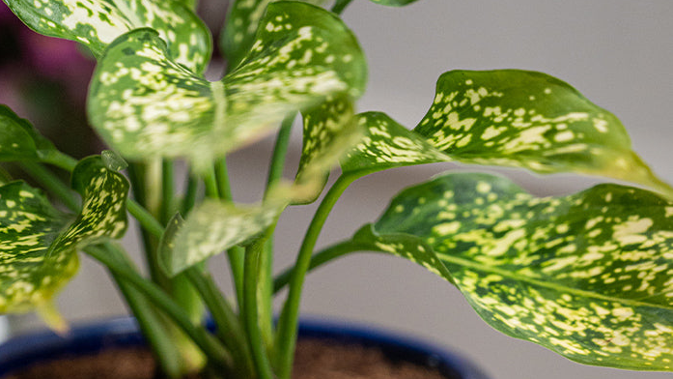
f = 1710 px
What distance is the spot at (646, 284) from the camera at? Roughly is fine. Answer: Approx. 0.37m
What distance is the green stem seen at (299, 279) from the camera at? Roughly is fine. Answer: Approx. 0.40m
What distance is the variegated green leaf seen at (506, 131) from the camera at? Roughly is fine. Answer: Approx. 0.35m
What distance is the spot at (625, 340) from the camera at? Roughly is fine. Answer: Approx. 0.37m
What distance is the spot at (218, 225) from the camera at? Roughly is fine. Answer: Approx. 0.32m
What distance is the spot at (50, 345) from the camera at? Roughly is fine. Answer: Approx. 0.49m
